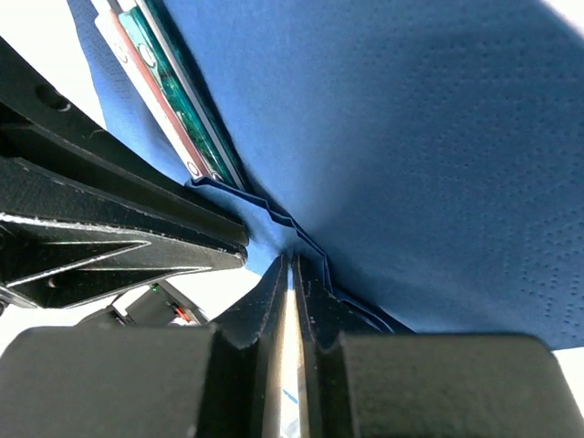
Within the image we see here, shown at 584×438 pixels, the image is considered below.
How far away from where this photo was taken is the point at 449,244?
3.16 inches

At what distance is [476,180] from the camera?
6.6 centimetres

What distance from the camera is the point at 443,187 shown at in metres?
0.07

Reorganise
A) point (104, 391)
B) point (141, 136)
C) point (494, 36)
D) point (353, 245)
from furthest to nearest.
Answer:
point (141, 136) → point (353, 245) → point (494, 36) → point (104, 391)

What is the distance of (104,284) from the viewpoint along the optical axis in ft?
0.44

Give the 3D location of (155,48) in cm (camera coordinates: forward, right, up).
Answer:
(10.2, -3.9, 4.9)

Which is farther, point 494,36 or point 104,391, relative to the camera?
point 494,36

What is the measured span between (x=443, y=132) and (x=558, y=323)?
4.7cm

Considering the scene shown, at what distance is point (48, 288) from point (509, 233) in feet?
0.49

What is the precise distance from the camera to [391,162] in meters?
0.08

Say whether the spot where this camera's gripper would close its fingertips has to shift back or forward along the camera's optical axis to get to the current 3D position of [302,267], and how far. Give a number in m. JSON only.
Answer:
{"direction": "back", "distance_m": 0.029}

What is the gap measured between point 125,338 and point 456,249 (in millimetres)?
72

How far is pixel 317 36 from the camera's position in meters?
0.07

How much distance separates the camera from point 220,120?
0.12 m

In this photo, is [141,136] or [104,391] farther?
[141,136]

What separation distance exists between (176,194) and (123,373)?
101 mm

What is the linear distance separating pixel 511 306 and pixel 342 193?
0.157 feet

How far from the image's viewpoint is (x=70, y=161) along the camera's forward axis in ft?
0.36

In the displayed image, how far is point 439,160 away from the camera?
69 millimetres

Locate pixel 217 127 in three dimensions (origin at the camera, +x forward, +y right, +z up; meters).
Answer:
(0.119, -0.024, 0.030)

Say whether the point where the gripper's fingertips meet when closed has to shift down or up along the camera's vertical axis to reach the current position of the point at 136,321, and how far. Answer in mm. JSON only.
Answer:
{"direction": "down", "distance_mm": 129}

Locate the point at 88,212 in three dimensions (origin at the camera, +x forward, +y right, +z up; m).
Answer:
(0.105, -0.061, 0.001)

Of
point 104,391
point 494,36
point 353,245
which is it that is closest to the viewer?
point 104,391

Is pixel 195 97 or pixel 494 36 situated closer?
pixel 494 36

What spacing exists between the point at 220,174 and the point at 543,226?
98 mm

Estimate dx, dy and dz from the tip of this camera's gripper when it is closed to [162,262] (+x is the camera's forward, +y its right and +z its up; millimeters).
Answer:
(-18, -46, 1)

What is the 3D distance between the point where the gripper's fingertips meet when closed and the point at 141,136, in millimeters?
87
